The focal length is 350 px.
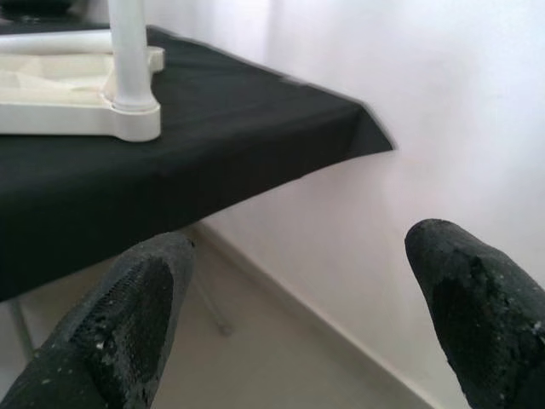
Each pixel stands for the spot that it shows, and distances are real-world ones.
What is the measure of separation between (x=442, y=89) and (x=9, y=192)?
566mm

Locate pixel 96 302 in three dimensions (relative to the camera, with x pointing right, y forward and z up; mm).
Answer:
(-33, 64, -19)

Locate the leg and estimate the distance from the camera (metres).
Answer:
(132, 51), 0.399 metres

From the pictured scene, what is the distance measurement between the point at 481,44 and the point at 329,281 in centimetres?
57.6

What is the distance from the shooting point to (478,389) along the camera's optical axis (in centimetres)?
6.8

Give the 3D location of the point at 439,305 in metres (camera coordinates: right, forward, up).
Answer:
(0.039, 0.081, -0.025)

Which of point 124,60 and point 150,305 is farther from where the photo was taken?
point 124,60

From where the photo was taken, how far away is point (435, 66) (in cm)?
51.5

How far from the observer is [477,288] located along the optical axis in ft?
0.228

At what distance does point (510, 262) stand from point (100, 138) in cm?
45.2

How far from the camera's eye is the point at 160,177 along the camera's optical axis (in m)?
0.432

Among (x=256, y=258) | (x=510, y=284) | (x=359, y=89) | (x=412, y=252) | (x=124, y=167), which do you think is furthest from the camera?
(x=256, y=258)

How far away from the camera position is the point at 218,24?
2.666ft

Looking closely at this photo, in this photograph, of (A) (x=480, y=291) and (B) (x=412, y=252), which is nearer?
(A) (x=480, y=291)

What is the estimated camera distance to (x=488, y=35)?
46.1 cm

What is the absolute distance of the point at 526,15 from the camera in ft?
1.410

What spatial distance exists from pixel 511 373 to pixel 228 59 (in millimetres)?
892

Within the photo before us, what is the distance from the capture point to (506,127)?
48.1 centimetres
